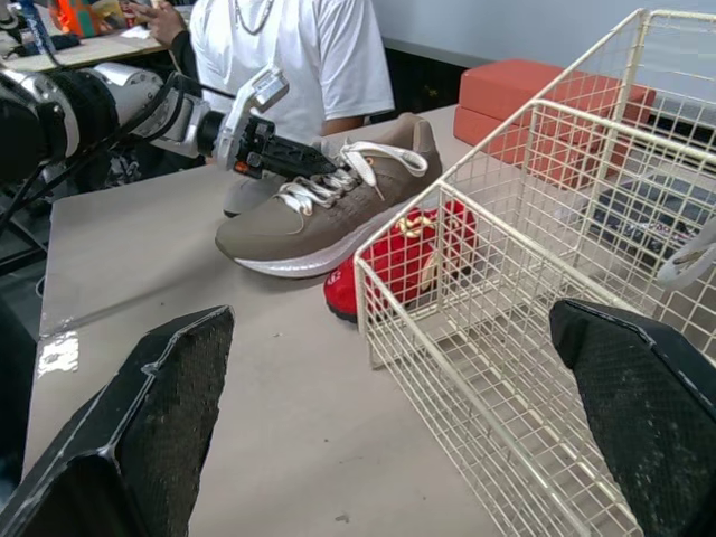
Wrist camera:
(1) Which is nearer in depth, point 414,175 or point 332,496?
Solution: Of point 414,175 and point 332,496, the one in front from the camera's view is point 332,496.
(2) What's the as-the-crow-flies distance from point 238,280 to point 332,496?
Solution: Going straight from point 238,280 to point 332,496 covers 229 mm.
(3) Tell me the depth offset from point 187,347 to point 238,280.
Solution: The additional distance from the camera to point 238,280, beyond point 187,347, is 344 mm.
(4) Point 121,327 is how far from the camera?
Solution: Judging by eye, point 121,327 is 381 mm from the camera.
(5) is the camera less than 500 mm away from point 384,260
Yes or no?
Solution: yes
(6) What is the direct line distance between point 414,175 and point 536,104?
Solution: The distance separating point 414,175 and point 536,104 is roughly 166 mm.
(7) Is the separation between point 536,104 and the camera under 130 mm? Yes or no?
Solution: no
